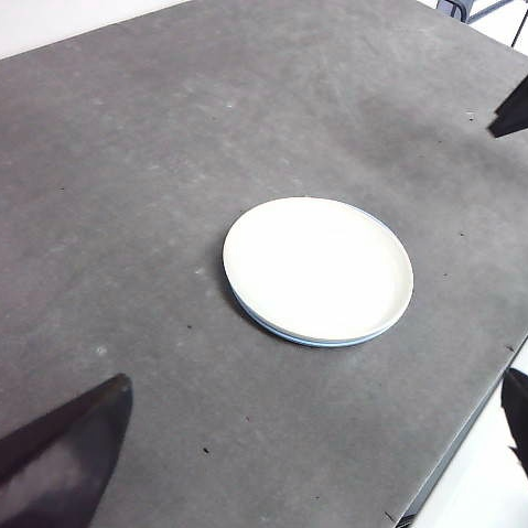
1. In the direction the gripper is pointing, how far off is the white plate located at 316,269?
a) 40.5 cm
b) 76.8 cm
a
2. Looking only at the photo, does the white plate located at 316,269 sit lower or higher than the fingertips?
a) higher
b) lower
a
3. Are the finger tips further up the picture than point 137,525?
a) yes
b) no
a
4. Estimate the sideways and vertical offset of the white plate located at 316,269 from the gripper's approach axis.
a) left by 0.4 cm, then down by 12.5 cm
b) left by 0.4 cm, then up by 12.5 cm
a
